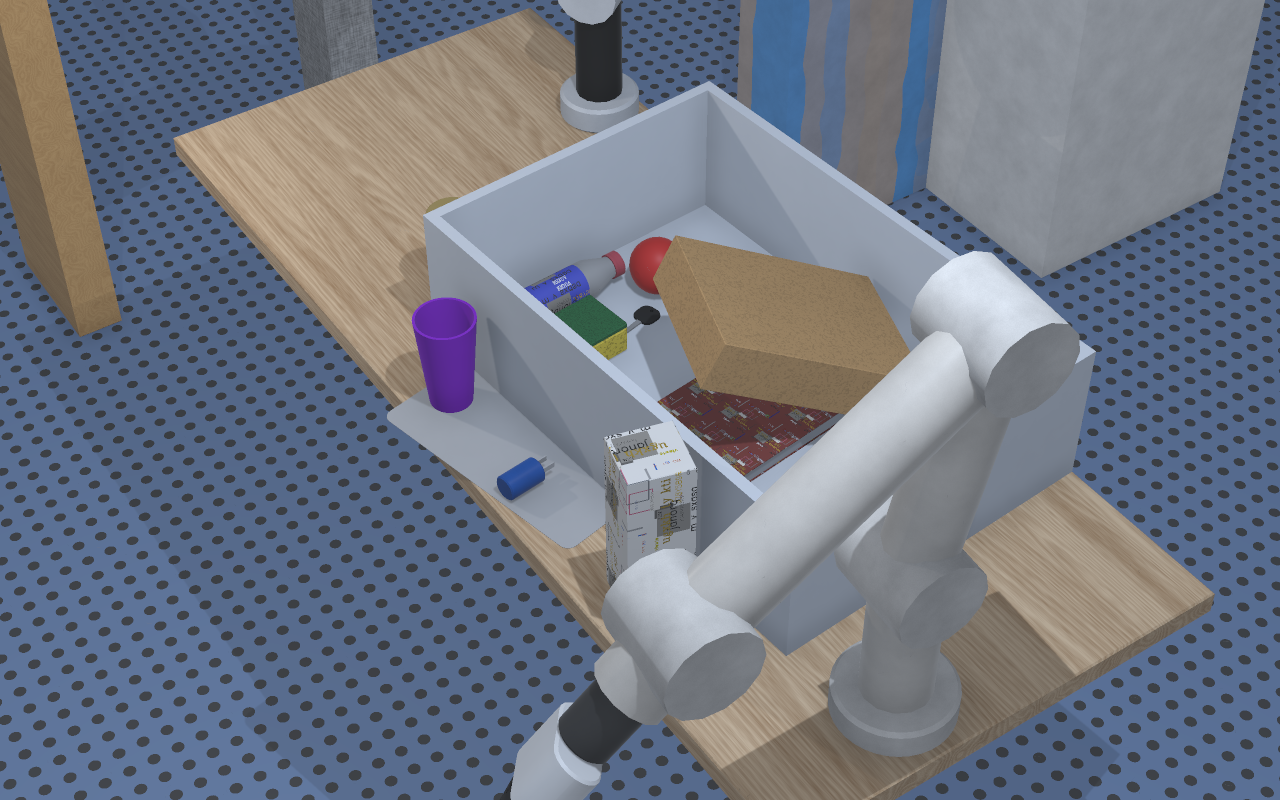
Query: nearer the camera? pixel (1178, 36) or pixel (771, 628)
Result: Pixel (771, 628).
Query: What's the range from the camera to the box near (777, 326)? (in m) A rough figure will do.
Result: ~2.1 meters.
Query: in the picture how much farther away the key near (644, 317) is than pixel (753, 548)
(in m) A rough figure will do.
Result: ~0.7 meters.
